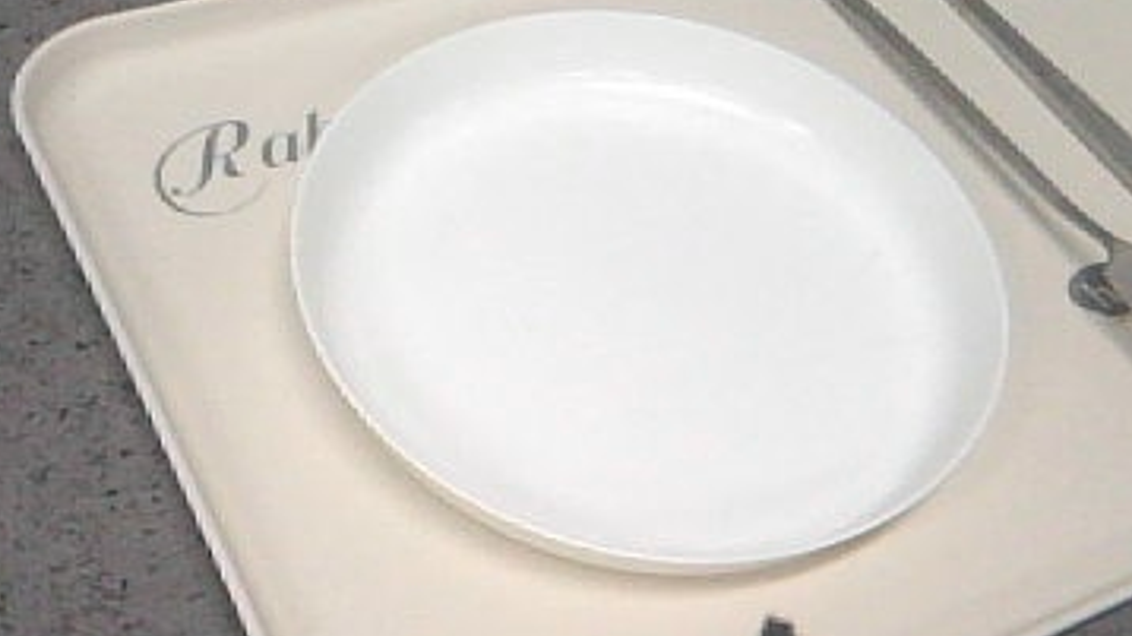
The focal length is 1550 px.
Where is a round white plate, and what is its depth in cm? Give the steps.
Pixel: (652, 292)
Endpoints: (306, 178), (990, 406)
Apparent size = √((990 - 306)² + (406 - 178)²) = 721 px
Real size ≈ 18.1 cm
Depth = focal length × real size / apparent size = 1550 × 18.1 / 721 = 38.9 cm
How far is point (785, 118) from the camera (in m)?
0.445
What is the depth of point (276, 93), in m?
0.434
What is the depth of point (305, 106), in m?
0.432
